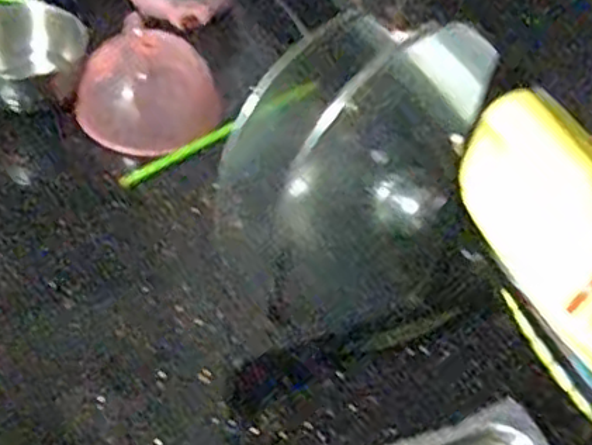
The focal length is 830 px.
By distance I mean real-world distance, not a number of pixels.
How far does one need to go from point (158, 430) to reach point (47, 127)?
35.1 cm

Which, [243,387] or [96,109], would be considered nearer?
[243,387]

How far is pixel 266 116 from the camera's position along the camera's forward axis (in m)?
0.588

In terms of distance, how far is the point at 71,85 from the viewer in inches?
33.27

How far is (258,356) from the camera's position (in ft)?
2.185

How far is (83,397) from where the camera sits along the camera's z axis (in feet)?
2.119

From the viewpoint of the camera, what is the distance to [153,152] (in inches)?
32.93

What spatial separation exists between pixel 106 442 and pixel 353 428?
0.643ft

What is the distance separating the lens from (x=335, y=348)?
66.4 centimetres

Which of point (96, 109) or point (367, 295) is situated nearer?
point (367, 295)

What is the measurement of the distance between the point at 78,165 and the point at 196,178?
0.118 m

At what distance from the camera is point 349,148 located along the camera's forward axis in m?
0.606

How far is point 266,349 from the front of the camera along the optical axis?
0.666 metres

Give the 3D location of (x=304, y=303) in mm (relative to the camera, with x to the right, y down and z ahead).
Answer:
(6, 64, 659)

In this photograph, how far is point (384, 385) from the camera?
67.1cm

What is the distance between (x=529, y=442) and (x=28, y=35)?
2.055ft

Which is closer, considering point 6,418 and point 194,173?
point 6,418

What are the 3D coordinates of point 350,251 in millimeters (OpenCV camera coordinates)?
(41, 22, 641)

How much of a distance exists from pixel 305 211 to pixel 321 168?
3.7 cm

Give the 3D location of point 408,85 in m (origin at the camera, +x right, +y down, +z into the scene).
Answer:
(0.074, -0.091, 0.576)

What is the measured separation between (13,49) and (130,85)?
136mm
